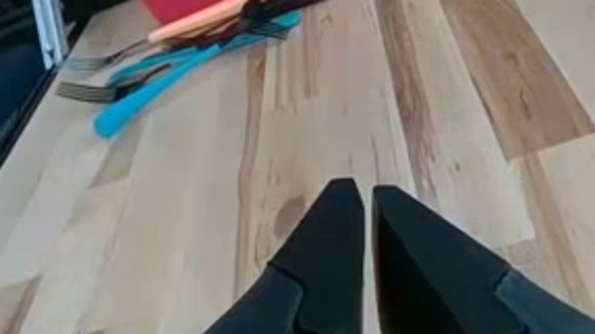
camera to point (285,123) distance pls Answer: 41.8 centimeters
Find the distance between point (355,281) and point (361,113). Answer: 32.4 centimeters
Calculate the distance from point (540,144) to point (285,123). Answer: 16.1 centimeters
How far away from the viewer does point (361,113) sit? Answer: 39.4 centimeters
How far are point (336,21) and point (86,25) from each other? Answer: 35.9 centimeters
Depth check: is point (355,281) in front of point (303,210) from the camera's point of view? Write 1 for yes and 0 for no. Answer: 1
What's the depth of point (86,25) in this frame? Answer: 73.7 centimeters
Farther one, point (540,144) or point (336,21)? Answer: point (336,21)
